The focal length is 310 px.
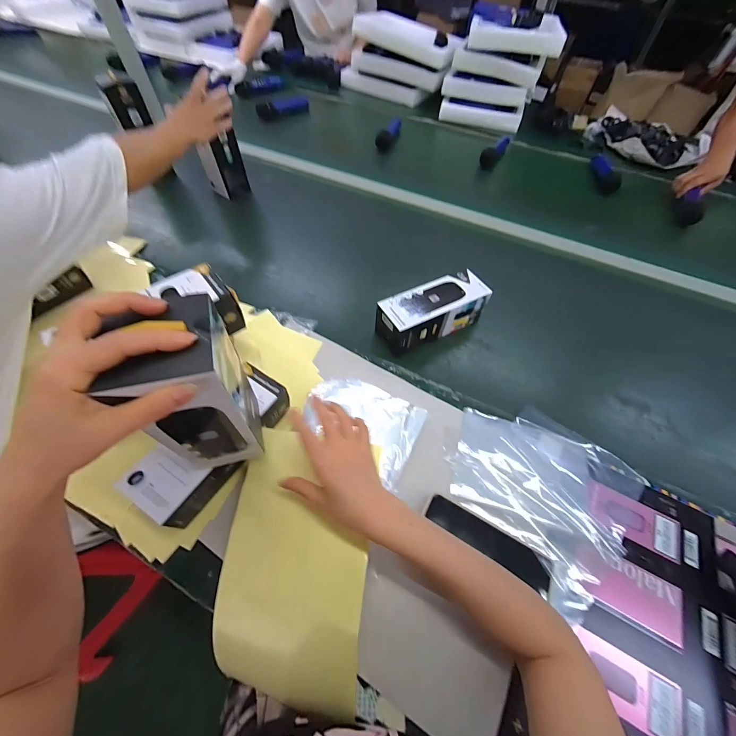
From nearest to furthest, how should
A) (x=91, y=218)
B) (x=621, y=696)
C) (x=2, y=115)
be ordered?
(x=621, y=696)
(x=91, y=218)
(x=2, y=115)

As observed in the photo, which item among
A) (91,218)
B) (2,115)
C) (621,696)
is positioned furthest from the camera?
(2,115)

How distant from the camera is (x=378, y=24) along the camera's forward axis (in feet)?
3.949

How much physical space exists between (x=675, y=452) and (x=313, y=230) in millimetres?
961

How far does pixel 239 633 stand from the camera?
13.95 inches

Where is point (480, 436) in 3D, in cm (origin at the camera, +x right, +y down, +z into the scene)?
(17.1, 10.4, 47.0)

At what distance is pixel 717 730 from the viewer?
0.312 metres

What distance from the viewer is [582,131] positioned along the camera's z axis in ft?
3.866

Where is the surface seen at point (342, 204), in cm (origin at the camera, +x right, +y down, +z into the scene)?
(-7.3, -47.6, 90.0)

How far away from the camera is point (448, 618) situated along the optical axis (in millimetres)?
361

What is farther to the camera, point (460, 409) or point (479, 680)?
point (460, 409)

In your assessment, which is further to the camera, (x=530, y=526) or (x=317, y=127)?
(x=317, y=127)

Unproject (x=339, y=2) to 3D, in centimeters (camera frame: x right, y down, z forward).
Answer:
(-12.9, -163.2, 138.3)

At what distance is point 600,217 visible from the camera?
1.009 m

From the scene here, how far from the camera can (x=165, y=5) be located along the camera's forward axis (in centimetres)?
139.7

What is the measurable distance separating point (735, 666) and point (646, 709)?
117 mm

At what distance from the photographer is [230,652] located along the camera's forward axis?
0.351 m

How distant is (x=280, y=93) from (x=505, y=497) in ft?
5.723

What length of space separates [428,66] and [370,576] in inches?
64.92

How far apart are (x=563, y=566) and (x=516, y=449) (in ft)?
0.481

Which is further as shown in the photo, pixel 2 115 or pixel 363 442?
pixel 2 115

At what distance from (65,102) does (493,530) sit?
6.368ft

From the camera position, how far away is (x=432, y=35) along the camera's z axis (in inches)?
46.19
